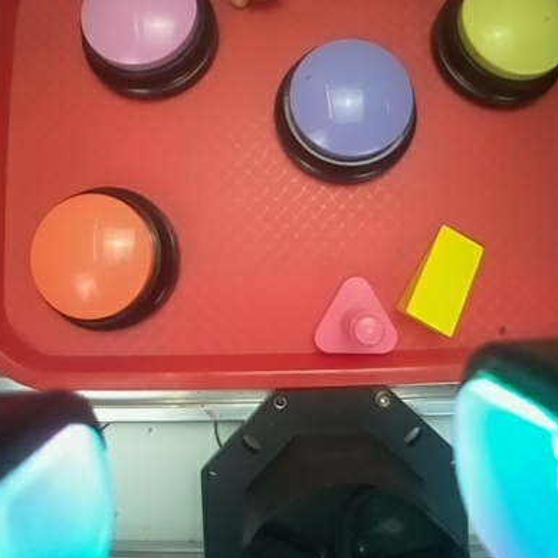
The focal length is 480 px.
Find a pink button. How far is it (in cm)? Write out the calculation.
Location: (141, 3)
Edge pixels: (81, 15), (196, 15)
Span in the image = 196 − 81 = 115 px
True span ≈ 6.9 cm
Distance = focal length × true span ÷ span in the image = 480 × 6.9 ÷ 115 = 28.8 cm
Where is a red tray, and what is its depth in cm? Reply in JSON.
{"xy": [528, 180], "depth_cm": 29.7}
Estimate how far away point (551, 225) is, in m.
0.295
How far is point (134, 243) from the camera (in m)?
0.259
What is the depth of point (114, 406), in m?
0.288
